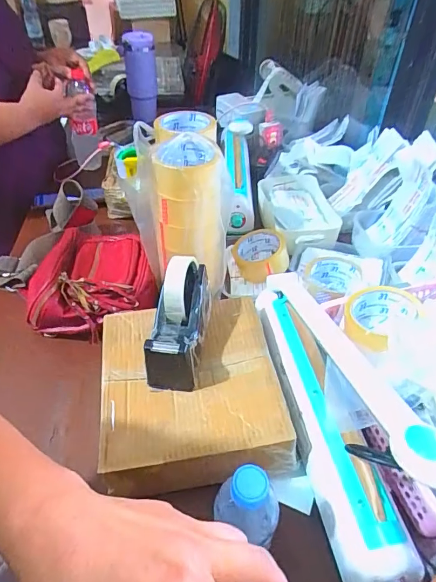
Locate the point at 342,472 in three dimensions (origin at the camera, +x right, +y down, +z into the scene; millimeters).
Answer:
(133, 193, 430)

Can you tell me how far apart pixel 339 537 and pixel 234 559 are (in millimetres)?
261

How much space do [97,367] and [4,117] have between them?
0.557m

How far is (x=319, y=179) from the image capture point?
36.38 inches

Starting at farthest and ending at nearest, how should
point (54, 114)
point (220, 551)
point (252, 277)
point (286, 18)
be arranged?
point (286, 18), point (54, 114), point (252, 277), point (220, 551)

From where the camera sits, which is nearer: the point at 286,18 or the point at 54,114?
the point at 54,114

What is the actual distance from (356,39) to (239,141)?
67.4 centimetres

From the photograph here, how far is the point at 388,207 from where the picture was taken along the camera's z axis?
0.800 metres

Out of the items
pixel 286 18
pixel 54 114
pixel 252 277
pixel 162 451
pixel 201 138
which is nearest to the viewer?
pixel 162 451

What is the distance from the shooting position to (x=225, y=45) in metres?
1.788

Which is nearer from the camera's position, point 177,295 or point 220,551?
point 220,551

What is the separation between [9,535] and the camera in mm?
188

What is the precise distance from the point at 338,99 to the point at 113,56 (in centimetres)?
76.9

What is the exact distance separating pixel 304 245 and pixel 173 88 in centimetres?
95.7

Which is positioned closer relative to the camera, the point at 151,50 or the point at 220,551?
the point at 220,551

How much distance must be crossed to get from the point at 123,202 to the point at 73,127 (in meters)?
0.277

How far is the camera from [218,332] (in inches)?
22.27

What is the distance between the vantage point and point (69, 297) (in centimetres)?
62.1

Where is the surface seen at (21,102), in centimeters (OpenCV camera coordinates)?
(-39.6, -37.9, 81.0)

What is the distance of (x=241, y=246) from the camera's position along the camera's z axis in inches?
29.83

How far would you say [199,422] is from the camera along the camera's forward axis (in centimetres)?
47.4

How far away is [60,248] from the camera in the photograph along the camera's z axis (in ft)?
2.330

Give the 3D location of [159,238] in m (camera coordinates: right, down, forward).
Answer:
(-0.090, -0.080, 0.616)
